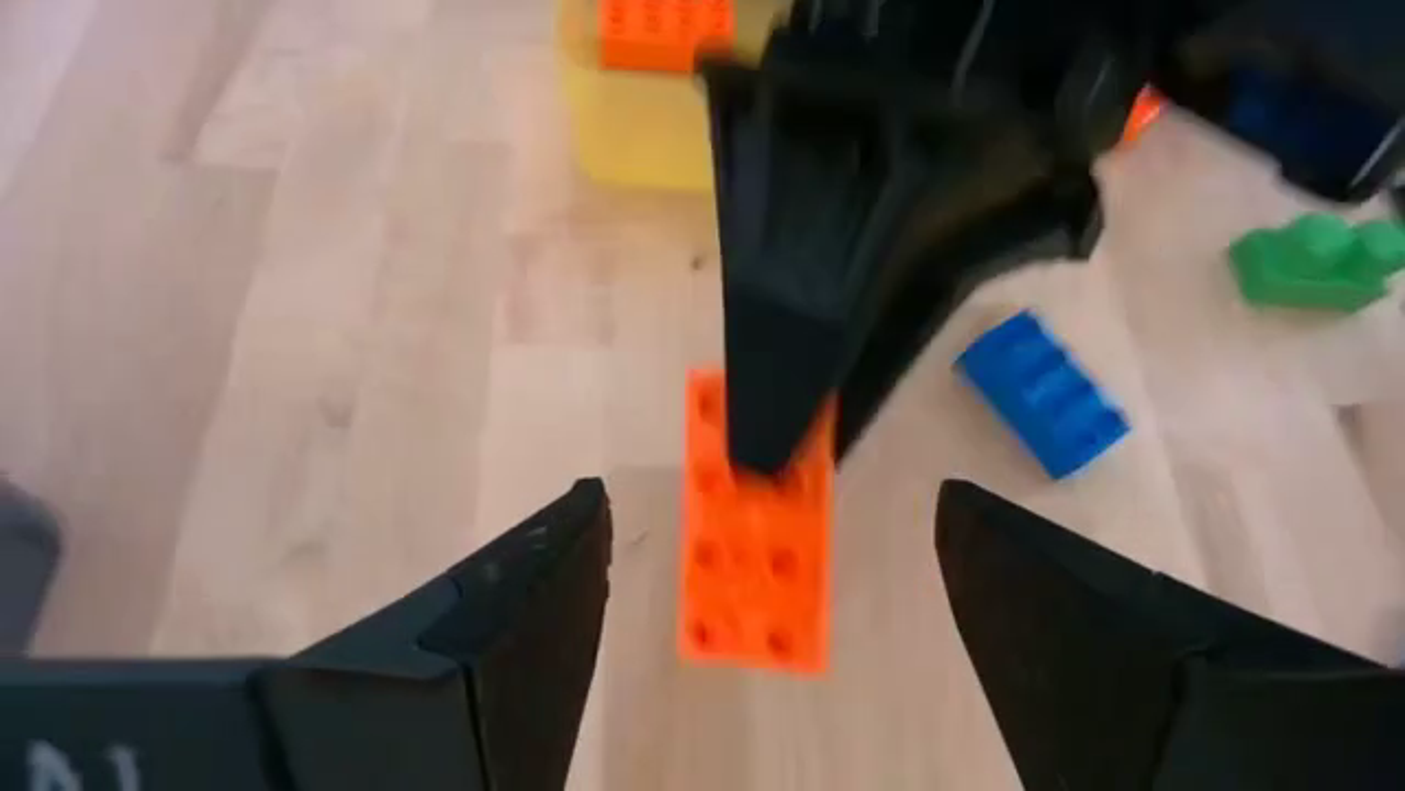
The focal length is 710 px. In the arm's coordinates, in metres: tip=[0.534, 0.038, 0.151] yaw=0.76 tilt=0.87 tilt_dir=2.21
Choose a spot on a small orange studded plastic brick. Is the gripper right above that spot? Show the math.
Small orange studded plastic brick: at (754, 622)
Going straight down, the gripper lands at: (748, 567)
Error right in the image: about 0.002 m
Error up in the image: about -0.008 m
Image right, in the arm's axes = (cos(yaw), sin(yaw)) = (cos(0.76), sin(0.76)) = (0.725, 0.689)
Image up, in the arm's axes = (-sin(yaw), cos(yaw)) = (-0.689, 0.725)
Move = error right * image right + error up * image up = 0.002 * (0.725, 0.689) + (-0.008) * (-0.689, 0.725) = (0.007, -0.004) m
Target = tip + move = (0.534, 0.038) + (0.007, -0.004) = (0.541, 0.034) m
Length of the move = sqrt(0.007^2 + (-0.004)^2) = 0.008 m
Lined up (within 0.02 m)? 0.008 < 0.02, so yes
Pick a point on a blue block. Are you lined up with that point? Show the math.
Blue block: at (1017, 363)
Going straight down, the gripper lands at: (748, 567)
Error right in the image: about 0.131 m
Error up in the image: about 0.115 m
Image right, in the arm's axes = (cos(yaw), sin(yaw)) = (cos(0.76), sin(0.76)) = (0.725, 0.689)
Image up, in the arm's axes = (-sin(yaw), cos(yaw)) = (-0.689, 0.725)
Move = error right * image right + error up * image up = 0.131 * (0.725, 0.689) + 0.115 * (-0.689, 0.725) = (0.016, 0.174) m
Target = tip + move = (0.534, 0.038) + (0.016, 0.174) = (0.550, 0.212) m
Length of the move = sqrt(0.016^2 + 0.174^2) = 0.175 m
Lined up (within 0.02 m)? 0.175 >= 0.02, so no
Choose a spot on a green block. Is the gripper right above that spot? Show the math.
Green block: at (1320, 264)
Going straight down, the gripper lands at: (748, 567)
Error right in the image: about 0.288 m
Error up in the image: about 0.175 m
Image right, in the arm's axes = (cos(yaw), sin(yaw)) = (cos(0.76), sin(0.76)) = (0.725, 0.689)
Image up, in the arm's axes = (-sin(yaw), cos(yaw)) = (-0.689, 0.725)
Move = error right * image right + error up * image up = 0.288 * (0.725, 0.689) + 0.175 * (-0.689, 0.725) = (0.088, 0.325) m
Target = tip + move = (0.534, 0.038) + (0.088, 0.325) = (0.622, 0.363) m
Length of the move = sqrt(0.088^2 + 0.325^2) = 0.337 m
Lined up (within 0.02 m)? 0.337 >= 0.02, so no
